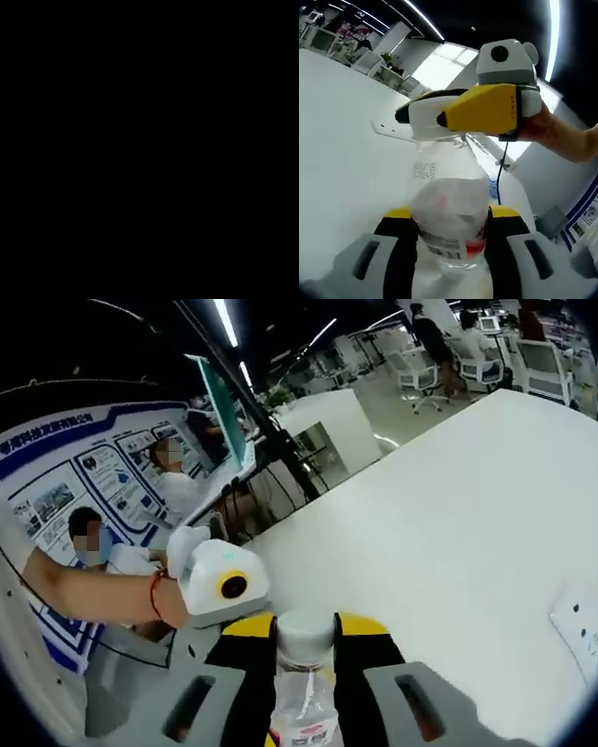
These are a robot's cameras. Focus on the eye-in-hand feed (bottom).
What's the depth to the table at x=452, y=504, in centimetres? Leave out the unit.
26.1
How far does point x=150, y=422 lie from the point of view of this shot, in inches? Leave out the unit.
104.3
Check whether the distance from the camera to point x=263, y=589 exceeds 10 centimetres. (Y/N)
Y.
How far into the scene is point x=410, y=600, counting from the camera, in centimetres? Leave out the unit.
21.1
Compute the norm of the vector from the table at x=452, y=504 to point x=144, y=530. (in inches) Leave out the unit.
89.5
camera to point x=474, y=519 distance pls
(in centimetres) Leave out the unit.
22.2
